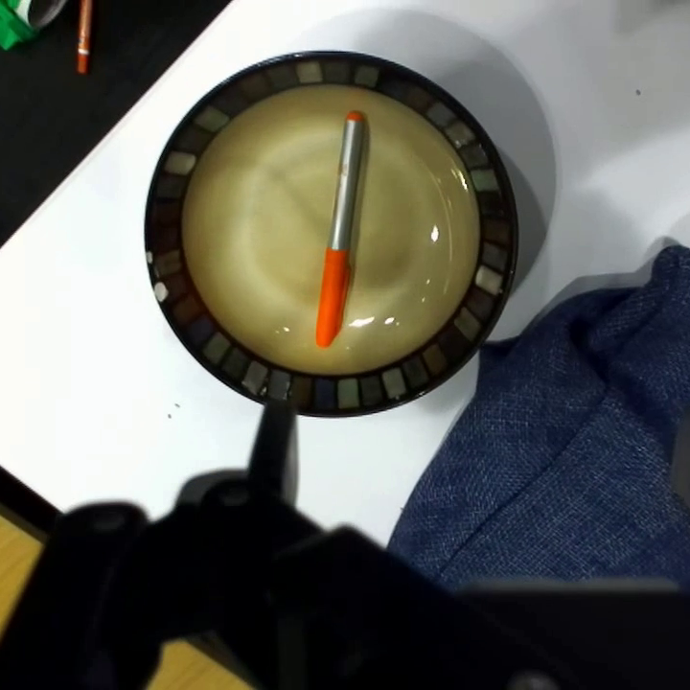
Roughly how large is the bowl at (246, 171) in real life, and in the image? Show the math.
Actual span ≈ 19.5 cm
Edge pixels: (145, 234), (517, 234)
Span in the image = 517 − 145 = 372 px
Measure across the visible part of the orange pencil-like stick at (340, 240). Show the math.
Actual span ≈ 13.9 cm
Edge pixels: (328, 346), (355, 112)
Span in the image = √((355 − 328)² + (346 − 112)²) = 236 px
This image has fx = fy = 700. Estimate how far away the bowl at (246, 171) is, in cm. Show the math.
Distance = focal length × actual span / span in the image = 700 × 19.5 / 372 = 36.7 cm
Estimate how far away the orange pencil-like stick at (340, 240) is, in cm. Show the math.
Distance = focal length × actual span / span in the image = 700 × 13.9 / 236 = 41.2 cm
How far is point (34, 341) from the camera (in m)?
0.450
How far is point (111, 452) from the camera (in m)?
0.485
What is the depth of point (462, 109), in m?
0.352
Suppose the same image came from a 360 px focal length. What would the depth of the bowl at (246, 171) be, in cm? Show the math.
Distance = focal length × actual span / span in the image = 360 × 19.5 / 372 = 18.9 cm
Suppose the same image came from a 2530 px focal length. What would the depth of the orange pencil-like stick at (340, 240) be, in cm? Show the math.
Distance = focal length × actual span / span in the image = 2530 × 13.9 / 236 = 149.0 cm
